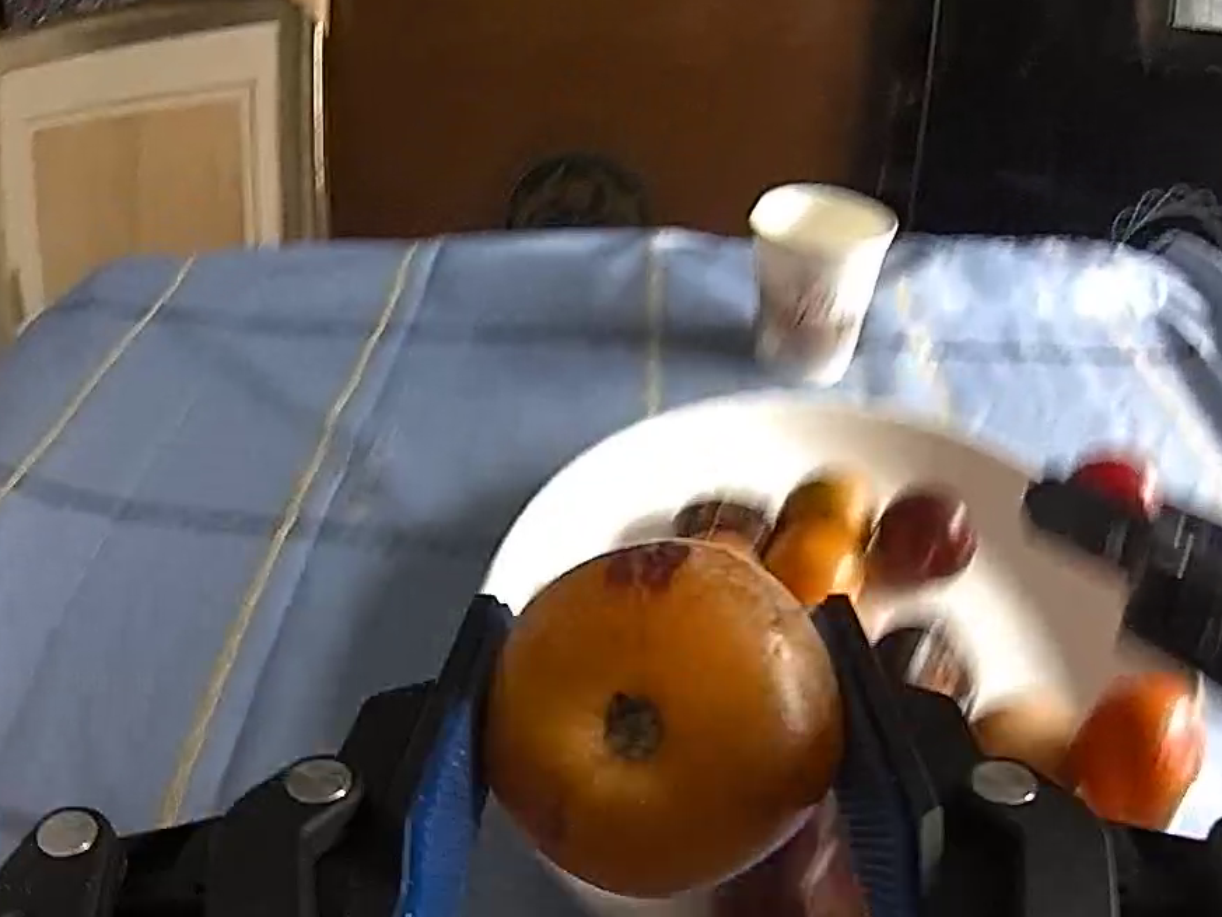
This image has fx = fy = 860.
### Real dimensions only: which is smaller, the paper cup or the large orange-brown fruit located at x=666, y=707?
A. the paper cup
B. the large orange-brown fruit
B

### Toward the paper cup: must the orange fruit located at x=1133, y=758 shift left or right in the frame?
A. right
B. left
B

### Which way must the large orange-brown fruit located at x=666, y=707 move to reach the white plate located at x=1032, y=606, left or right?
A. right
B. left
A

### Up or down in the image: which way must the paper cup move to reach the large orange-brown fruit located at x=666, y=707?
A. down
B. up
A

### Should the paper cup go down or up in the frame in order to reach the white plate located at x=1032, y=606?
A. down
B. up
A

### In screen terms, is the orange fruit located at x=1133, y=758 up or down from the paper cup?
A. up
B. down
B

